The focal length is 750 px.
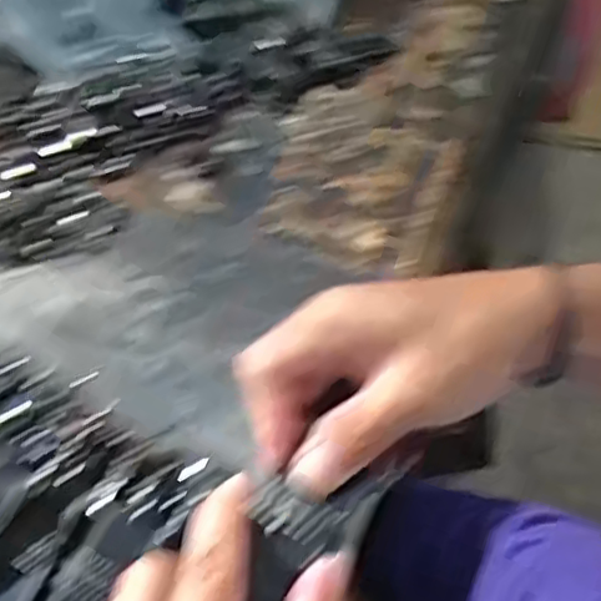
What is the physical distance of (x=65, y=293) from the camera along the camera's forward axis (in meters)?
0.56

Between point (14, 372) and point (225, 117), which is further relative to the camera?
point (225, 117)

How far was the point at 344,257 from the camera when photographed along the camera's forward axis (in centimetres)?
56.3

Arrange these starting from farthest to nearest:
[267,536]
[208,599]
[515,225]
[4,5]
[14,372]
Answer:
[515,225] → [4,5] → [14,372] → [267,536] → [208,599]

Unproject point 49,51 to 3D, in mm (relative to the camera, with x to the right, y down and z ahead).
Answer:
(-227, -225, 679)

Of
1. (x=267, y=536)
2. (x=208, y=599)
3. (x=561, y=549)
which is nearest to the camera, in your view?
(x=208, y=599)

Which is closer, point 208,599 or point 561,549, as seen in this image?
point 208,599

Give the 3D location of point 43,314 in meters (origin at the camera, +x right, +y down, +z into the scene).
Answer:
(-0.189, 0.010, 0.560)

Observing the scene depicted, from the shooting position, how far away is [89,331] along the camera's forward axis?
0.55m

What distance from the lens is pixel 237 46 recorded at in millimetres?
683

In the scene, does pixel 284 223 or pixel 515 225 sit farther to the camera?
pixel 515 225

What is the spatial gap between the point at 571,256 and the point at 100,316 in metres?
1.12

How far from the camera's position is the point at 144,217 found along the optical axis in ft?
2.00

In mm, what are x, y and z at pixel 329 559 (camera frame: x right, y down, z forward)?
(11, 96, 281)

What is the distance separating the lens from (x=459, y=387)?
11.62 inches

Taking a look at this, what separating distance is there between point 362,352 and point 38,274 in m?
0.36

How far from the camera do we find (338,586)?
276mm

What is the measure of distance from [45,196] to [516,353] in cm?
45.6

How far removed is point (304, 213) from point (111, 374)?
192 mm

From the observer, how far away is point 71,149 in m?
0.65

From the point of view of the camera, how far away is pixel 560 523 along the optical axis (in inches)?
21.18

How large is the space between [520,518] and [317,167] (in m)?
0.32

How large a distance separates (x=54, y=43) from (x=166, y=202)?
0.648 ft
